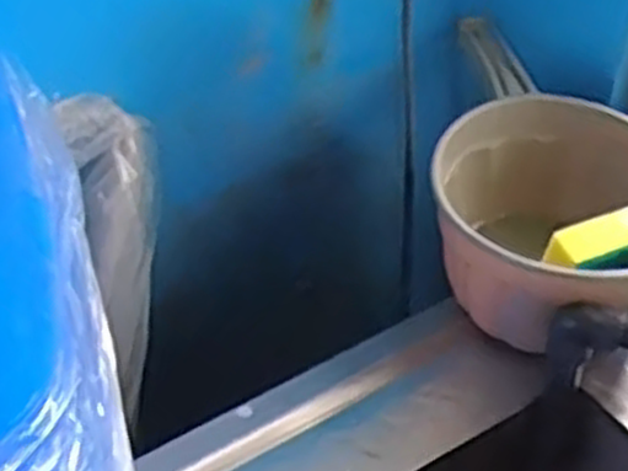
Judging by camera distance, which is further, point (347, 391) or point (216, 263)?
point (216, 263)

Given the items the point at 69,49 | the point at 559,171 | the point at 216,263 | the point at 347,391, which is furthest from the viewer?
the point at 216,263

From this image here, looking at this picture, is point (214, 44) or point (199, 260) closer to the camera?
point (214, 44)

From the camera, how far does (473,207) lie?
708 mm

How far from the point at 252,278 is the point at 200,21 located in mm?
270

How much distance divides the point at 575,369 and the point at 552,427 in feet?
0.21

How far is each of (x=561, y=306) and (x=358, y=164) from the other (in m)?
0.28

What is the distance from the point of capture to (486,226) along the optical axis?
726mm

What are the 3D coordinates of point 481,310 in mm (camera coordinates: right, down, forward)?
(111, 50, 645)

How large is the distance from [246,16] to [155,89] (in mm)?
80

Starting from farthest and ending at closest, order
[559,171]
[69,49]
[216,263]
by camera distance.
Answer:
[216,263] → [559,171] → [69,49]

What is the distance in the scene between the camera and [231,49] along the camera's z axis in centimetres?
66.2

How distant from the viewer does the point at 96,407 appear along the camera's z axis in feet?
1.28

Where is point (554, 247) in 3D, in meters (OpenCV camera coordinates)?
(0.148, 0.008, 0.598)

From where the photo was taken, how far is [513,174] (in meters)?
0.72

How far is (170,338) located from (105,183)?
21.4 centimetres

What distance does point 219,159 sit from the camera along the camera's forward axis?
0.74 m

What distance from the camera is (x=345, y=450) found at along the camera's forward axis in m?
0.61

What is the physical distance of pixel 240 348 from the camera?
34.58 inches

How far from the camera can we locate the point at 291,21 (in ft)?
2.24

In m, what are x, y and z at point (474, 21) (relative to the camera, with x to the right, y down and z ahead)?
(0.127, -0.169, 0.761)

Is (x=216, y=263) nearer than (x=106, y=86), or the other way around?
(x=106, y=86)

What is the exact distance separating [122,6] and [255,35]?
0.11m
